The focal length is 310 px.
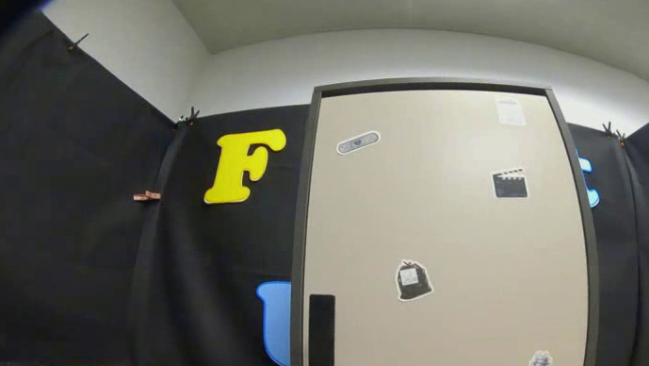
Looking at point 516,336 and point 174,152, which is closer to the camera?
point 516,336

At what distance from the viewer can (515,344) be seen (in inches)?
8.66

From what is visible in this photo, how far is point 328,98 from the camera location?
17.07 inches

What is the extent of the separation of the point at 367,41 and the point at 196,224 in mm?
1302

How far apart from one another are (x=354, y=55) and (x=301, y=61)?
26.9 centimetres

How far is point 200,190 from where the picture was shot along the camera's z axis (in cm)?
101.7

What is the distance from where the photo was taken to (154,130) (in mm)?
1092

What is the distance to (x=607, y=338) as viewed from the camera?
517 mm

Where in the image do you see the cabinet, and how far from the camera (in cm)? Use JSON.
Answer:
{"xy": [447, 300], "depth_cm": 26.6}

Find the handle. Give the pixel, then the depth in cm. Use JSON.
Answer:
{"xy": [322, 348], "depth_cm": 27.4}

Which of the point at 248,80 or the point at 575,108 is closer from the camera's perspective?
the point at 575,108

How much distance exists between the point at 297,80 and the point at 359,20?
60.9cm

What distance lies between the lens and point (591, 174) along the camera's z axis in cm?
77.4

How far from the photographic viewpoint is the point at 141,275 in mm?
874

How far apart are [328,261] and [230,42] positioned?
1938mm

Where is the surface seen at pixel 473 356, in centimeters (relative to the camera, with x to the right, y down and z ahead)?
(14.8, 19.2, 23.0)

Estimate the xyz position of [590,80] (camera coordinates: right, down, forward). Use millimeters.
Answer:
(1317, -748, 1067)

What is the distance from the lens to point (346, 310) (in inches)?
11.38

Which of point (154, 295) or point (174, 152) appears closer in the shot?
point (154, 295)
